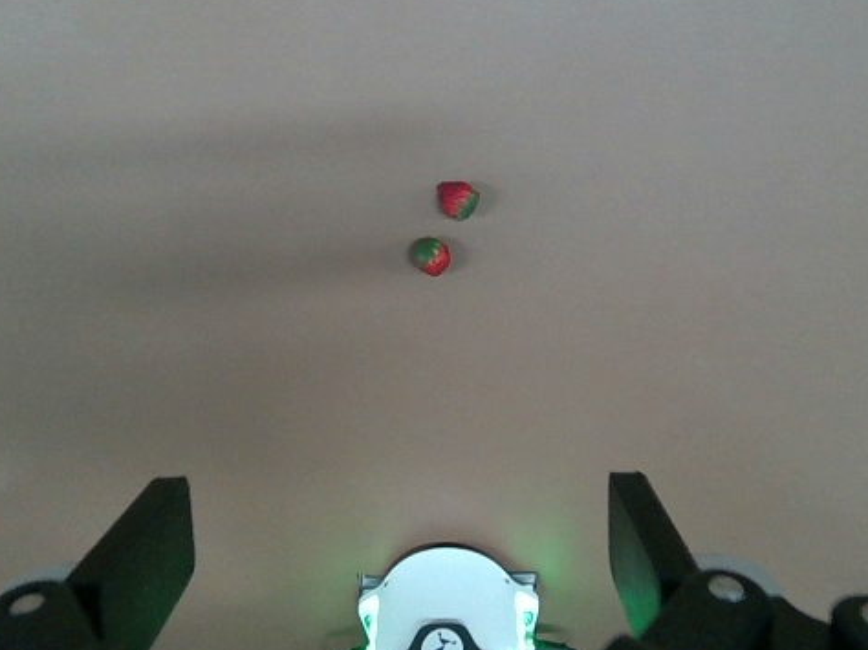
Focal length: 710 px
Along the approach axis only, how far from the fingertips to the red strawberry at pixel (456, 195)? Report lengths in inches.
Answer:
Close to 18 in.
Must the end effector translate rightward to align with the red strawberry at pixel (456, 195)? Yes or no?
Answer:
Yes.
